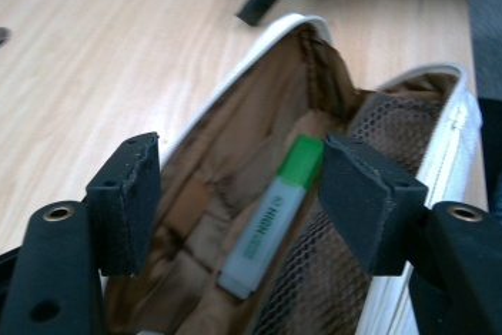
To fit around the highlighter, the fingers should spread 0.023 m.
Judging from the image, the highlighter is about 0.118 m long.
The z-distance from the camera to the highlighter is 0.198 m.
